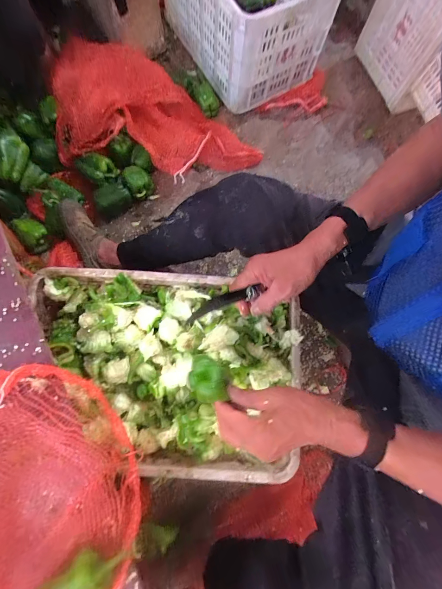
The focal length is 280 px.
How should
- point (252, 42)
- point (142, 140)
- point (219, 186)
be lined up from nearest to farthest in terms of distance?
point (219, 186) < point (252, 42) < point (142, 140)

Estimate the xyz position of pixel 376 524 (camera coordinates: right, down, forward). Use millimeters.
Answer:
(204, 301, 366)

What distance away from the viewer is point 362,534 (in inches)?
14.48

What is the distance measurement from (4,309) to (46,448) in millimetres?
229

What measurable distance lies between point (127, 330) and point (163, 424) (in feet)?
0.607

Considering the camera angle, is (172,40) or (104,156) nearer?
(104,156)

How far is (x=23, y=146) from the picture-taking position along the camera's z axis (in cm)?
78.9

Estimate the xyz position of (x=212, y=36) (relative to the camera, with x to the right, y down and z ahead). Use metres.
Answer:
(-0.023, -0.730, 0.789)

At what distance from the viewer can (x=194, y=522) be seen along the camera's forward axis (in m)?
0.714

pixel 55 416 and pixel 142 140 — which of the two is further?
pixel 142 140

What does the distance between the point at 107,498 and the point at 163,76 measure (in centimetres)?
101.7

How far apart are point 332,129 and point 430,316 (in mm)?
838

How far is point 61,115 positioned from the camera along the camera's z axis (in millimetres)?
757

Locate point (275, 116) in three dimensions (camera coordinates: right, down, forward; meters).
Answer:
(0.182, -0.591, 0.927)

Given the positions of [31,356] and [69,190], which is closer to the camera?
[31,356]

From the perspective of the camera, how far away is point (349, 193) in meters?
0.896

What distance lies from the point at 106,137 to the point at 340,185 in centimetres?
73.2

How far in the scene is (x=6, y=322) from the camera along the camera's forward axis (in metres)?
0.451

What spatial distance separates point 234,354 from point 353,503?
0.881 ft

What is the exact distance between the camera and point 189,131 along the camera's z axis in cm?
85.6

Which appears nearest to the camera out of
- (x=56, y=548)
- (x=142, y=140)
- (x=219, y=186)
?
(x=56, y=548)

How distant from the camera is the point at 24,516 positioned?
0.392m

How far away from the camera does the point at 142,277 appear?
542 mm
